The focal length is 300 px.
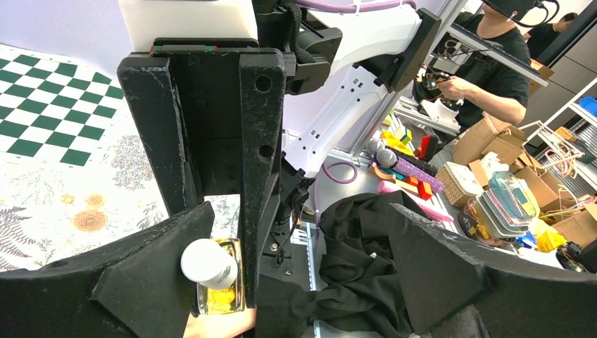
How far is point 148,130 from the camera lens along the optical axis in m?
0.138

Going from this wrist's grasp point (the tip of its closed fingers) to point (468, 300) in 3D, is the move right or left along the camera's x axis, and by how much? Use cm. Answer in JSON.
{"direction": "right", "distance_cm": 4.4}

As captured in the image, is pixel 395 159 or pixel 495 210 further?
pixel 495 210

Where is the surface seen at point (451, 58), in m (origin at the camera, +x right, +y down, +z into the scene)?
(0.449, -0.337, 0.888)

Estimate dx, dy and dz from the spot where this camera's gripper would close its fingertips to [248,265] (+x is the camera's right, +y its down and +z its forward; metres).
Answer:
(-0.023, 0.028, 0.002)

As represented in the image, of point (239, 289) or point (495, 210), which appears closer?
point (239, 289)

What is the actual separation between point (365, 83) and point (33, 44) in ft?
2.460

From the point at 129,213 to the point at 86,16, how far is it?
0.463m

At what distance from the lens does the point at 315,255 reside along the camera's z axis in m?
0.592

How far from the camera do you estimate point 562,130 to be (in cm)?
357.1

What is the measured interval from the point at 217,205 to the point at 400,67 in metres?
0.406

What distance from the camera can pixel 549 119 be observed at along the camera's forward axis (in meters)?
3.609

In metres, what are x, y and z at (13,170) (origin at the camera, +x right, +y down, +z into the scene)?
(-0.461, -0.004, 0.482)

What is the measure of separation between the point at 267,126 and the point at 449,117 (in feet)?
4.673

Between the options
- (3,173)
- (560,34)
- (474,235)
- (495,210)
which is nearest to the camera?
(3,173)

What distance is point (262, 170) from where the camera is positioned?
151mm

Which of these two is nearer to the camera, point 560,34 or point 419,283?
point 419,283

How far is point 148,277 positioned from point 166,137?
7.1cm

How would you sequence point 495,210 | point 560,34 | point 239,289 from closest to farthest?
point 239,289 < point 495,210 < point 560,34

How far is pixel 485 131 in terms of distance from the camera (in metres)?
2.866

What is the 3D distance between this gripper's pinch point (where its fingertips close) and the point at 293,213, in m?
0.498

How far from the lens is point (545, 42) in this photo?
373.5 cm

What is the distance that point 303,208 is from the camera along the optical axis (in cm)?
67.2

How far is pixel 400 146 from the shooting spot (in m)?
1.039

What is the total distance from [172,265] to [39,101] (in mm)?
706

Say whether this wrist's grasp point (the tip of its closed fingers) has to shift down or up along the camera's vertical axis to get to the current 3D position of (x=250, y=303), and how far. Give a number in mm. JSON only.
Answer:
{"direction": "down", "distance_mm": 48}

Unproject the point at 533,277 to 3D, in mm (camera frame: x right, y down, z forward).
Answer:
(44, 20, 56)
